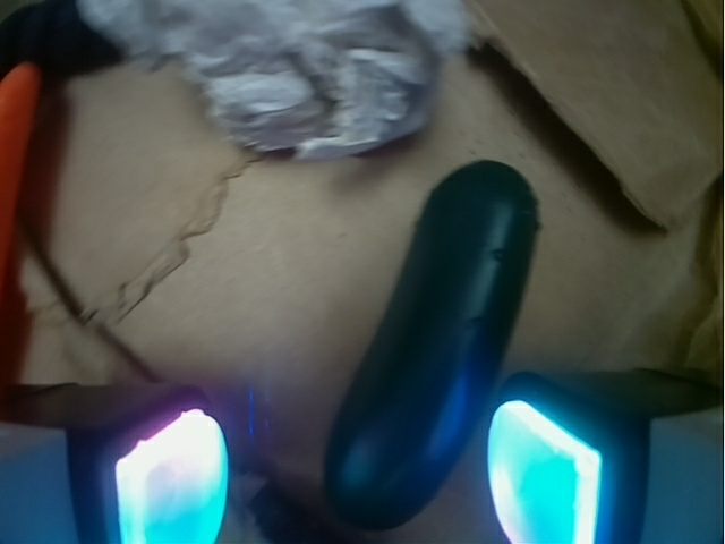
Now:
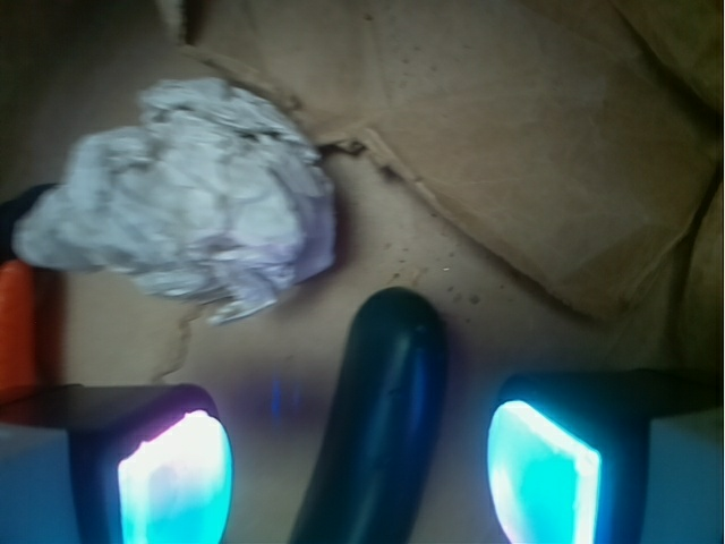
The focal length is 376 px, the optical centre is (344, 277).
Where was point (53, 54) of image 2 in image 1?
out of view
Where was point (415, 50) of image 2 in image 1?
out of view
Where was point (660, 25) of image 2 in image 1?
out of view
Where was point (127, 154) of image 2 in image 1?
out of view
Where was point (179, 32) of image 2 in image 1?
out of view
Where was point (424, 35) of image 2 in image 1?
out of view
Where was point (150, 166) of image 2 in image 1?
out of view
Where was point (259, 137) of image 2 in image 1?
out of view
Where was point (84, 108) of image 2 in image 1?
out of view
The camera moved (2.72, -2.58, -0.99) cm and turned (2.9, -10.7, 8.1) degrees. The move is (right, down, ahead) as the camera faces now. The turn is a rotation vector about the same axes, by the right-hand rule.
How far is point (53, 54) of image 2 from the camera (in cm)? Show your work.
In image 1: out of view, so can't triangulate
Depth by eye ≈ 9.3 cm
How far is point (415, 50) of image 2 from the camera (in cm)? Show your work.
In image 1: out of view, so can't triangulate
Depth by eye ≈ 8.8 cm
